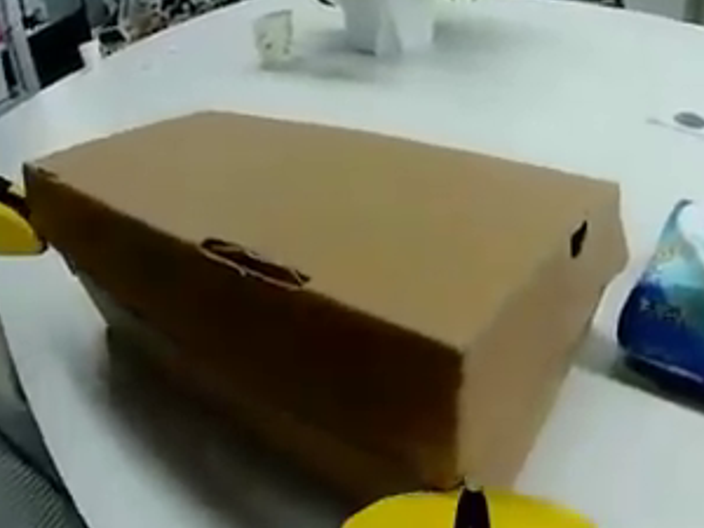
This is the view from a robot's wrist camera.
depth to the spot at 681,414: 0.193 m
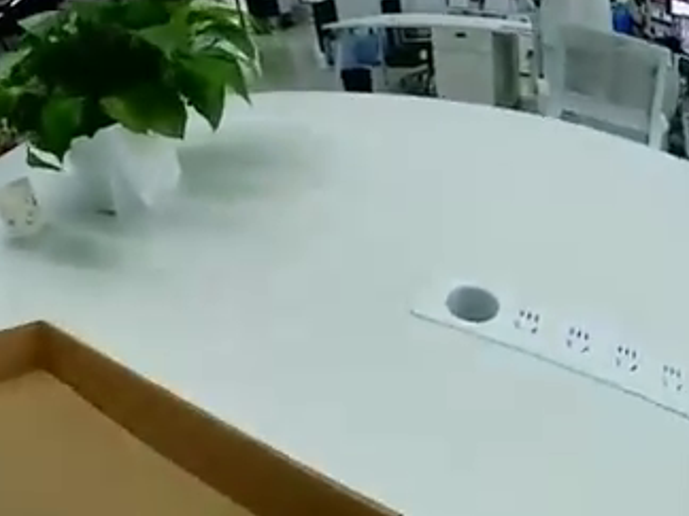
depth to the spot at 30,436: 0.203 m
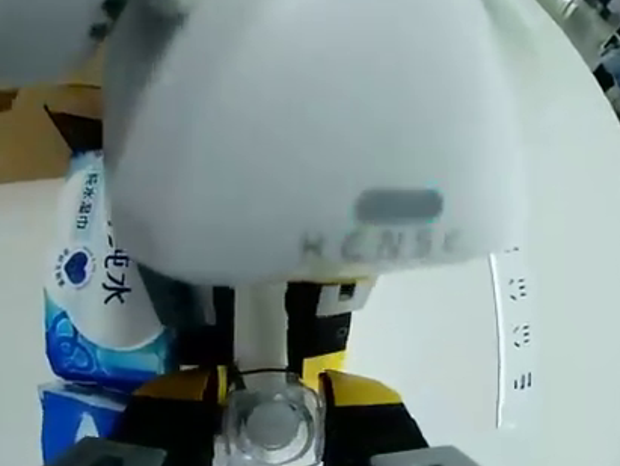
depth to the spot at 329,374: 0.110 m
